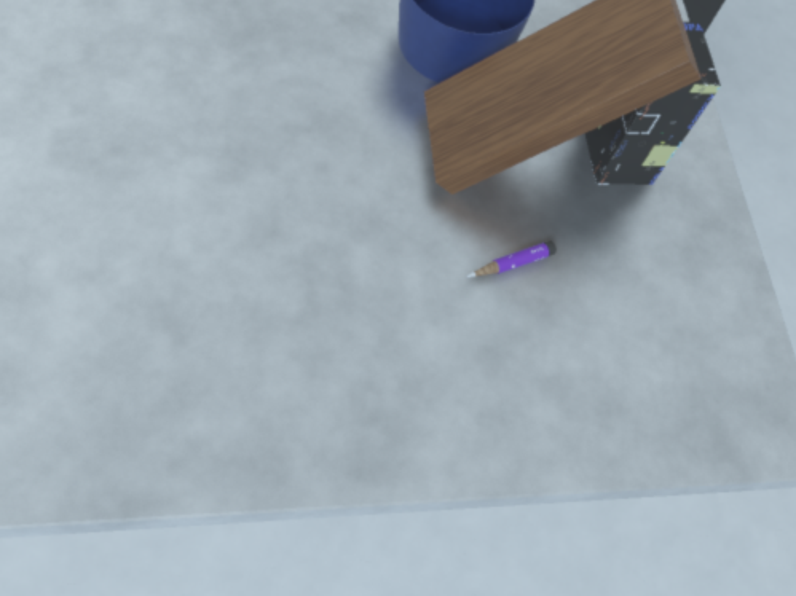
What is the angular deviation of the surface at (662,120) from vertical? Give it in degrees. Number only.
0
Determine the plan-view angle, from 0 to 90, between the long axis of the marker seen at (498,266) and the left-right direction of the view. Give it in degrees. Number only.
25
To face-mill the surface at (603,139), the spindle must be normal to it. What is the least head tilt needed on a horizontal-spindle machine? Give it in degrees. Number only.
0
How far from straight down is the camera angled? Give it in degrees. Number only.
29
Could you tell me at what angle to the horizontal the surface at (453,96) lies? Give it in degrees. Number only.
45
